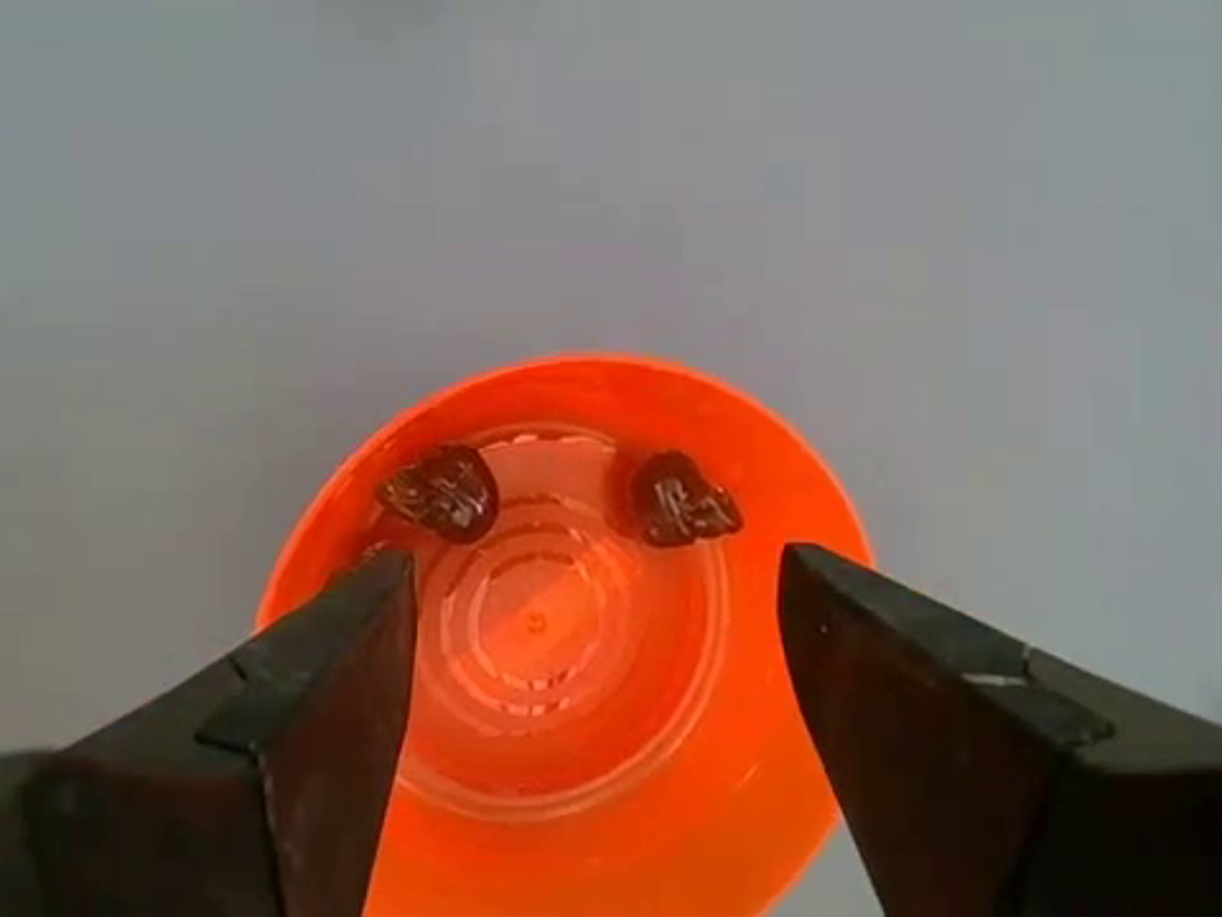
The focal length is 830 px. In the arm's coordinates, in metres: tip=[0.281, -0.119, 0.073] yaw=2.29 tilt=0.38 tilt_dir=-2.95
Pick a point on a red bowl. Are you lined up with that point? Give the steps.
Red bowl: at (558, 612)
Where the gripper would land: (498, 529)
Error right in the image ≈ 0.014 m
Error up in the image ≈ -0.019 m
Image right, in the arm's axes = (cos(yaw), sin(yaw)) = (cos(2.29), sin(2.29)) = (-0.659, 0.752)
Image up, in the arm's axes = (-sin(yaw), cos(yaw)) = (-0.752, -0.659)
Move = error right × image right + error up × image up = 0.014 × (-0.659, 0.752) + (-0.019) × (-0.752, -0.659) = (0.005, 0.023) m
Goal = tip + move = (0.281, -0.119) + (0.005, 0.023) = (0.286, -0.096) m
Length of the move = √(0.005² + 0.023²) = 0.024 m
Lined up (within 0.02 m)? 0.024 ≥ 0.02, so no
